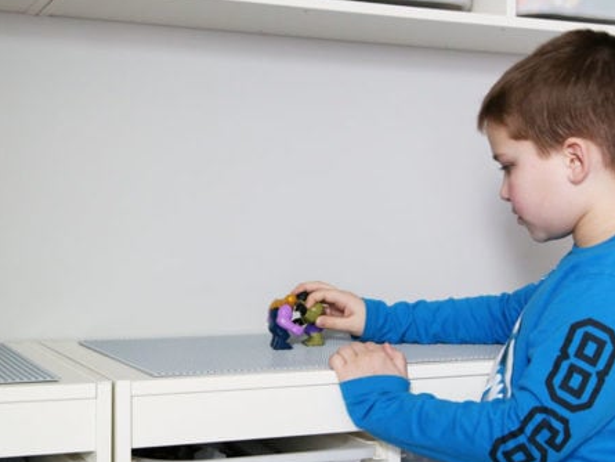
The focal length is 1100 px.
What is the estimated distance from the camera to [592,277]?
1102 millimetres

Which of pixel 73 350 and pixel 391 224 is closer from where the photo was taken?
pixel 73 350

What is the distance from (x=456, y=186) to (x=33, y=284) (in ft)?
2.33

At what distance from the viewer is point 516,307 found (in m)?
1.45

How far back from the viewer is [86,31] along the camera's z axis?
1.56 meters

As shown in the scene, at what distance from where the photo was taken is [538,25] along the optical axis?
160 centimetres

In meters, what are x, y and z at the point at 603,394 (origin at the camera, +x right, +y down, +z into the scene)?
(0.29, 0.16, 1.07)

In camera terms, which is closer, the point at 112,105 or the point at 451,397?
the point at 451,397

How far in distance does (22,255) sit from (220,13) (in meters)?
0.44

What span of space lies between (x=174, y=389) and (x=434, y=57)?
89cm

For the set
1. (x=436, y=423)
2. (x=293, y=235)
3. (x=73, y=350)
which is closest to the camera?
(x=436, y=423)

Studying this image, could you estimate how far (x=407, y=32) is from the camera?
1645mm

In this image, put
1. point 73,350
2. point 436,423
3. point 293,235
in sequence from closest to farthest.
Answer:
point 436,423 → point 73,350 → point 293,235

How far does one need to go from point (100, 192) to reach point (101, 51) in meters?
0.20

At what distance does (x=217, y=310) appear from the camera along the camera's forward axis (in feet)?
5.42

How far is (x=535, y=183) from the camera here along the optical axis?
1.19 meters

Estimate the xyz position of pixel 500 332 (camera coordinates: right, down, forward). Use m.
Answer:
(0.26, 0.14, 1.46)

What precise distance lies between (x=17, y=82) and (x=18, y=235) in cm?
21

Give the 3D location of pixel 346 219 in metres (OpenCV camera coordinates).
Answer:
(0.06, -0.02, 1.74)

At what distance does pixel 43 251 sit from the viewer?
155 centimetres

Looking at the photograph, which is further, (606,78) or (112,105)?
(112,105)

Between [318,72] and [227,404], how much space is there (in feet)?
2.36

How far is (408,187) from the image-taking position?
1789mm
